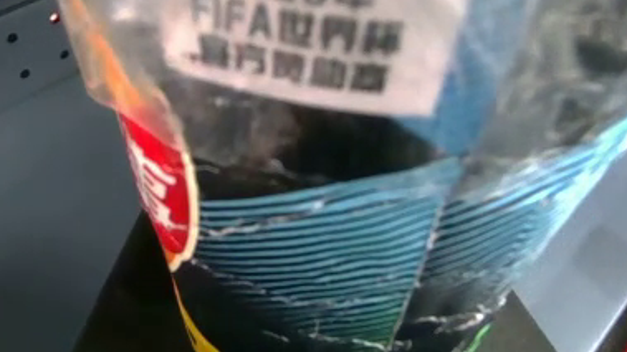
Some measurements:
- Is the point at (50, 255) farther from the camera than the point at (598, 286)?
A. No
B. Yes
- A
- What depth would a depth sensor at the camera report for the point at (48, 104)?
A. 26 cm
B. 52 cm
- A
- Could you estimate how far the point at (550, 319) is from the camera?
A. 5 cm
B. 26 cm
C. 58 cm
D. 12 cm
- B
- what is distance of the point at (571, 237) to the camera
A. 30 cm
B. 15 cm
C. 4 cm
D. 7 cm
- A
